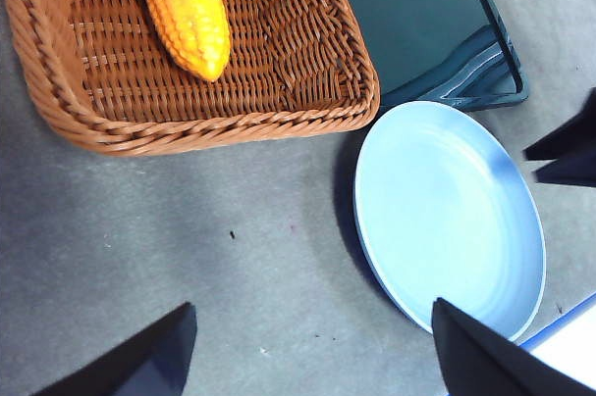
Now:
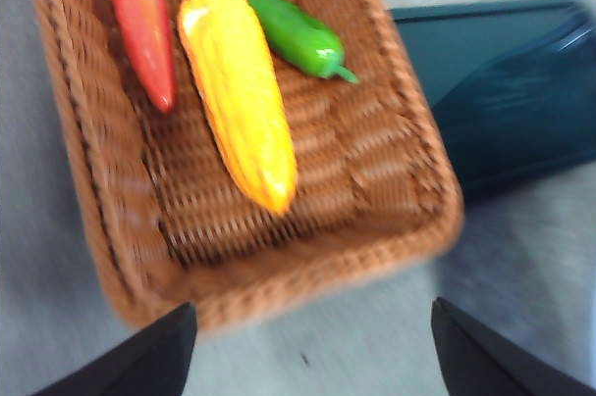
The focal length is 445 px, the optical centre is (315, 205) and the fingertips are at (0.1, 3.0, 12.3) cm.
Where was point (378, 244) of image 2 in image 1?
[309, 113]
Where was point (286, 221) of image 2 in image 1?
[216, 105]
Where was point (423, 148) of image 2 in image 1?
[346, 41]
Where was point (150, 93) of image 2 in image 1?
out of view
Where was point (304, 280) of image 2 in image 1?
[240, 129]
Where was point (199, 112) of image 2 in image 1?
out of view
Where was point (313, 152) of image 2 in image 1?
[244, 51]
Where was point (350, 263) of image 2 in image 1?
[283, 124]
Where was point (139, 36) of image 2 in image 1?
out of view
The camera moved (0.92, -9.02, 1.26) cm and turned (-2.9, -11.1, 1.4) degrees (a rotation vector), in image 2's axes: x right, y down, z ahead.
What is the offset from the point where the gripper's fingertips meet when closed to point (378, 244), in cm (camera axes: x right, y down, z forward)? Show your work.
Match in image 1: (309, 113)
Lens distortion: small
Corrected for the turn = (309, 113) rotated by (2.9, 11.1, -1.4) degrees = (394, 87)
Disparity in y = 87 − 244 = -157 px
Pixels from centre = 87 − 205 = -118 px
Depth = (focal length × move down − pixels from centre × move ahead) / disparity = (445 × (-9.02) − (-118) × 1.26) / (-157) = (-4013.9 − (-148.68)) / (-157) = -3865.22 / (-157) = 24.6 cm
Right of the camera = (x − centre x) × depth / focal length = (378 − 315) × 24.6 / 445 = 3.5 cm
Down from the camera = (y − centre y) × depth / focal length = (244 − 205) × 24.6 / 445 = 2.2 cm
Offset = (right, down, depth) − fingertips = (3.5, 2.2, 24.6) − (0.1, 3.0, 12.3) = (3.4, -0.8, 12.3) cm
Between the fingers? no
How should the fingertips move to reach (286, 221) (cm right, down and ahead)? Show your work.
Match in image 1: (216, 105)
Lens distortion: small
Corrected for the turn = (216, 105) rotated by (2.9, 11.1, -1.4) degrees = (300, 85)
Disparity in y = 85 − 221 = -136 px
Pixels from centre = 85 − 205 = -120 px
Depth = (focal length × move down − pixels from centre × move ahead) / disparity = (445 × (-9.02) − (-120) × 1.26) / (-136) = (-4013.9 − (-151.2)) / (-136) = -3862.7 / (-136) = 28.4 cm
Right of the camera = (x − centre x) × depth / focal length = (286 − 315) × 28.4 / 445 = -1.9 cm
Down from the camera = (y − centre y) × depth / focal length = (221 − 205) × 28.4 / 445 = 1.0 cm
Offset = (right, down, depth) − fingertips = (-1.9, 1.0, 28.4) − (0.1, 3.0, 12.3) = (-2.0, -2.0, 16.1) cm
Between the fingers? no
